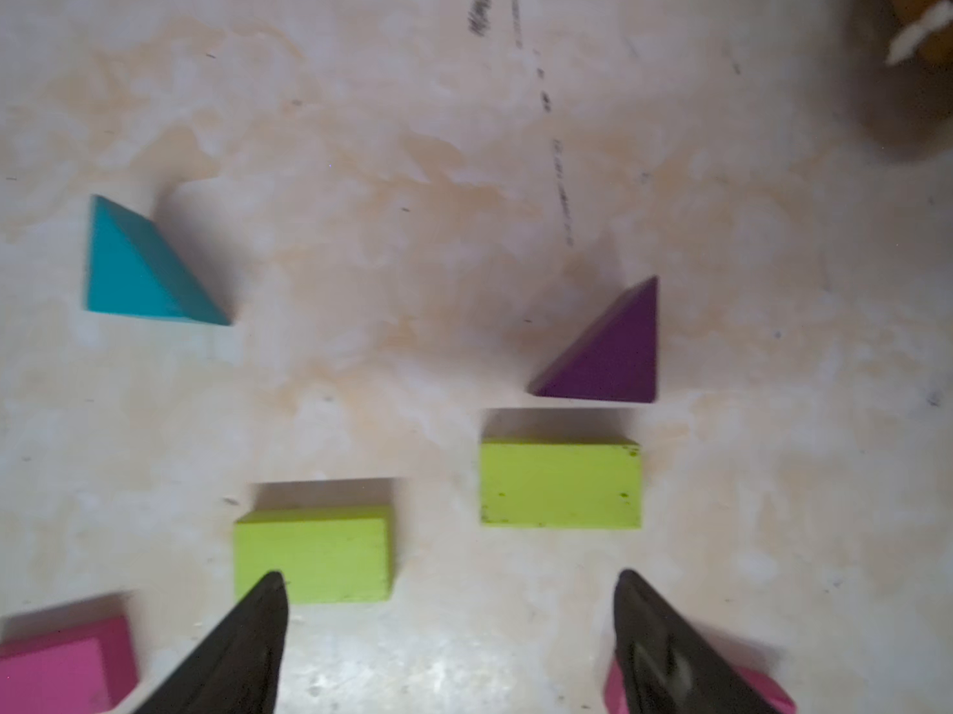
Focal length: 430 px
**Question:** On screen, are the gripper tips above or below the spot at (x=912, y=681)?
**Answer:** In the camera image, the gripper tips are above the spot at (x=912, y=681).

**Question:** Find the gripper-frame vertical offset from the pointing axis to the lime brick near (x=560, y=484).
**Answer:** Shift 24mm down.

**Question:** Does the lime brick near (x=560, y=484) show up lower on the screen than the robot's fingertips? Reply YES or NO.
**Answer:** NO.

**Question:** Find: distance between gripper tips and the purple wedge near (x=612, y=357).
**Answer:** 94mm.

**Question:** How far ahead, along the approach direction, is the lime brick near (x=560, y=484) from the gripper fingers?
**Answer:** 63mm along the approach axis.

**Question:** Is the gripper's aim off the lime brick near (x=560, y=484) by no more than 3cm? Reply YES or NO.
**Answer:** NO.

